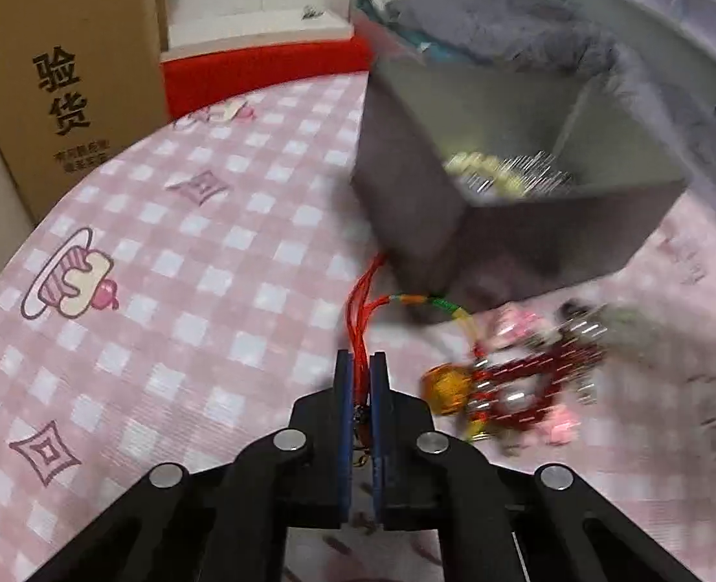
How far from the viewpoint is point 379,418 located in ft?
0.298

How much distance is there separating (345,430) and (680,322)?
20.7cm

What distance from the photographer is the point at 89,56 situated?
592mm

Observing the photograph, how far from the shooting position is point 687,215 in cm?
24.2

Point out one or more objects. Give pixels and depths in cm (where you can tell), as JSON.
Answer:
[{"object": "pink checked table", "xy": [165, 267], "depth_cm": 15.7}, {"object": "red cord", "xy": [361, 331]}, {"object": "grey tin box", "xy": [495, 228], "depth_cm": 11.6}]

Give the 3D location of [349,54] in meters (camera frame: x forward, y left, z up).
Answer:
(1.201, 0.030, 0.809)

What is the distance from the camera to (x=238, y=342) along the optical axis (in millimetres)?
143

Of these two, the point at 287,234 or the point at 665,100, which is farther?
the point at 665,100

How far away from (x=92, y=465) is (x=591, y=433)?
0.618ft

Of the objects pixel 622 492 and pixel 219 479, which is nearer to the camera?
pixel 219 479

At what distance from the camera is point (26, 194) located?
0.751m

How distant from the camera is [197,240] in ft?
0.548

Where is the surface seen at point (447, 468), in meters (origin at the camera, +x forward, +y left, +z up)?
(0.072, -0.017, -0.035)

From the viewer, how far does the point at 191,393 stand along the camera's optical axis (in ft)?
0.423

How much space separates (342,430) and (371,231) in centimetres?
11.3

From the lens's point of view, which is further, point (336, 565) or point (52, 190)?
point (52, 190)

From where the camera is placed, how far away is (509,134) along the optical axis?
8.17 inches

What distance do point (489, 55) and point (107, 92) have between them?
3.449ft
